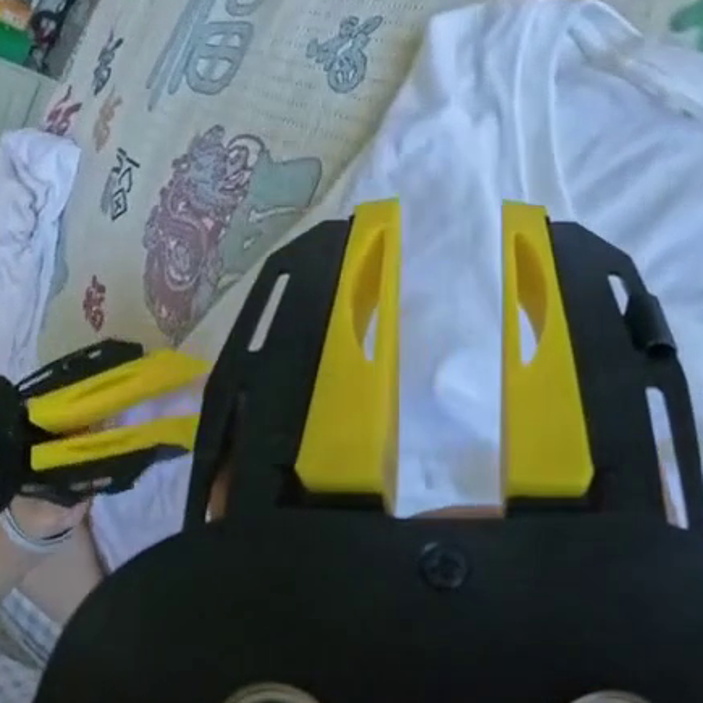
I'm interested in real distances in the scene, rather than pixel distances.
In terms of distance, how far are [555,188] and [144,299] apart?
0.33 meters

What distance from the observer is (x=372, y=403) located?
0.08m

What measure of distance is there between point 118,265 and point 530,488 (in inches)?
16.55

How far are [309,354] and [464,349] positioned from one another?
0.15 meters

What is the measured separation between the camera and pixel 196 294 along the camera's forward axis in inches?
12.94

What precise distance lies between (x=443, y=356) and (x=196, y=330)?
0.19m

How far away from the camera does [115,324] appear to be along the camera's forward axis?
1.319ft

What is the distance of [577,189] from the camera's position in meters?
0.18

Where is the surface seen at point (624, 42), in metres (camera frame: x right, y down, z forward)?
(0.127, -0.141, 0.152)

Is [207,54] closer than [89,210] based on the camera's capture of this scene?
Yes

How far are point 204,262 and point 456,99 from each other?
0.21 meters

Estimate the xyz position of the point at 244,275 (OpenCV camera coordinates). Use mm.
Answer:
(-71, -47, 298)

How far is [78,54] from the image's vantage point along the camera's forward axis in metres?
0.51

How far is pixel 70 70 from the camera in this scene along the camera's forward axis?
1.710ft

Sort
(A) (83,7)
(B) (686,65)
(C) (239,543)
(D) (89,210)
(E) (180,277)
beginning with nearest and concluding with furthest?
(C) (239,543)
(B) (686,65)
(E) (180,277)
(D) (89,210)
(A) (83,7)

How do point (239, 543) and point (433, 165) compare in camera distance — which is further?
point (433, 165)

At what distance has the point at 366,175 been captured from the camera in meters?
0.24

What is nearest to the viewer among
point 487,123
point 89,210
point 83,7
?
point 487,123

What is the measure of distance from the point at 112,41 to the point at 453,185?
1.665 feet

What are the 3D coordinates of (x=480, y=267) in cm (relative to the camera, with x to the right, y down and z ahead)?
(6.1, -3.9, 20.8)

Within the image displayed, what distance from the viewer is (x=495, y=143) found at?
0.20 meters

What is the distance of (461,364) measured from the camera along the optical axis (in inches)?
8.58
